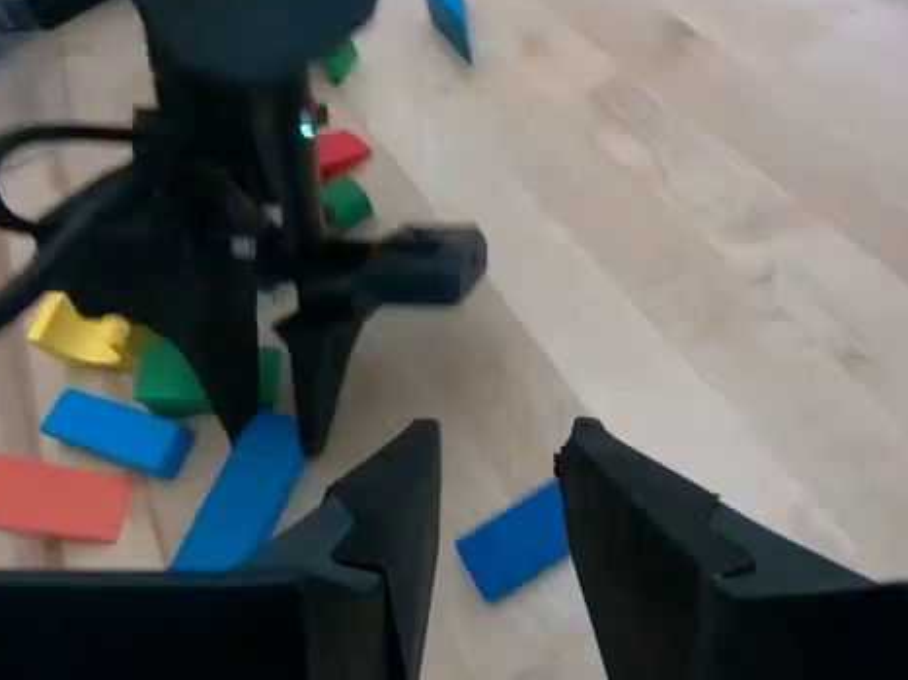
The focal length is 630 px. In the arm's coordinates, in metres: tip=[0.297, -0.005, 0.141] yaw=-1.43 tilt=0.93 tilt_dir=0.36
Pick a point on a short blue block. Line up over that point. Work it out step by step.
Short blue block: pixel (515, 544)
Where the gripper would land: (591, 582)
Offset right in the image ≈ -0.025 m
Offset up in the image ≈ 0.012 m
Image right, in the arm's axes = (cos(yaw), sin(yaw)) = (cos(-1.43), sin(-1.43)) = (0.140, -0.990)
Image up, in the arm's axes = (-sin(yaw), cos(yaw)) = (0.990, 0.140)
Move = offset right × image right + offset up × image up = -0.025 × (0.140, -0.990) + 0.012 × (0.990, 0.140) = (0.008, 0.026) m
Goal = tip + move = (0.297, -0.005) + (0.008, 0.026) = (0.305, 0.021) m
Distance to move = √(0.008² + 0.026²) = 0.027 m
Already lined up (within 0.02 m)? 0.027 ≥ 0.02, so no
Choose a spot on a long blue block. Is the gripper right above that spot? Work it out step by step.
Long blue block: pixel (236, 503)
Where the gripper would land: (591, 582)
Offset right in the image ≈ -0.141 m
Offset up in the image ≈ 0.033 m
Image right, in the arm's axes = (cos(yaw), sin(yaw)) = (cos(-1.43), sin(-1.43)) = (0.140, -0.990)
Image up, in the arm's axes = (-sin(yaw), cos(yaw)) = (0.990, 0.140)
Move = offset right × image right + offset up × image up = -0.141 × (0.140, -0.990) + 0.033 × (0.990, 0.140) = (0.013, 0.144) m
Goal = tip + move = (0.297, -0.005) + (0.013, 0.144) = (0.310, 0.139) m
Distance to move = √(0.013² + 0.144²) = 0.145 m
Lined up (within 0.02 m)? 0.145 ≥ 0.02, so no
